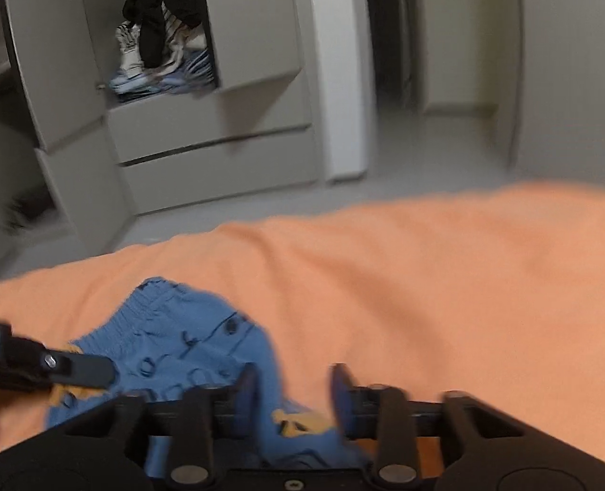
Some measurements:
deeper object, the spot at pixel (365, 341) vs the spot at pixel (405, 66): the spot at pixel (405, 66)
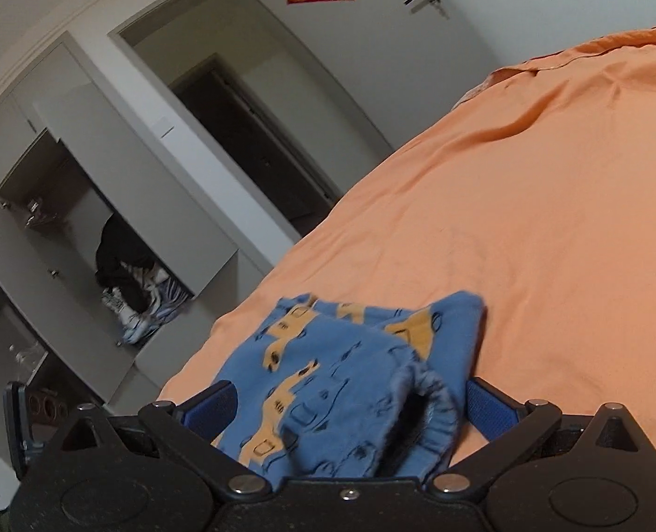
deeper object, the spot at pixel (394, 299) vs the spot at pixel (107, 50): the spot at pixel (107, 50)
